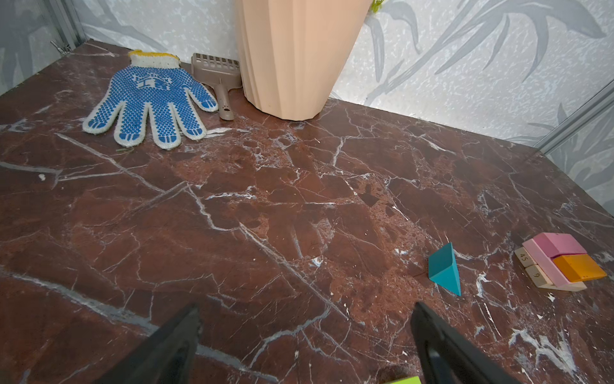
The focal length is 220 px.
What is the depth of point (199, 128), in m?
0.300
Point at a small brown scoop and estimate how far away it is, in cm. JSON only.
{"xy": [216, 72], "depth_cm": 37.2}
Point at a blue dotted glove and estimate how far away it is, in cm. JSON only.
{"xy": [152, 87], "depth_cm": 32.3}
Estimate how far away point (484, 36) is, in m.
0.461
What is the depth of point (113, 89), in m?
0.301
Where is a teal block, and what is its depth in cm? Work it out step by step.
Location: (442, 260)
Endpoints: (428, 273), (457, 268)
Span in pixels = sqrt((457 - 428)^2 + (273 - 268)^2) = 29 px
Real span: about 3.1 cm
Depth = focal length * real span / span in pixels = 220 * 3.1 / 29 = 23.5 cm
